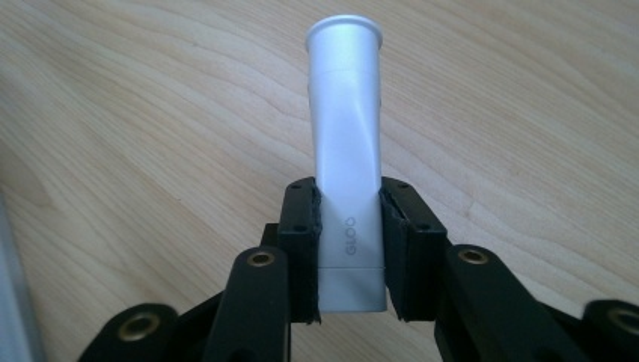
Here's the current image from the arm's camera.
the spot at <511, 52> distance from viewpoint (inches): 7.7
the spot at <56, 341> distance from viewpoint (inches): 5.4
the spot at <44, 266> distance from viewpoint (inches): 5.8
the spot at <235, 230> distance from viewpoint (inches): 6.1
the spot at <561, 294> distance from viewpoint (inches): 5.9
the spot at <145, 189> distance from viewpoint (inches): 6.3
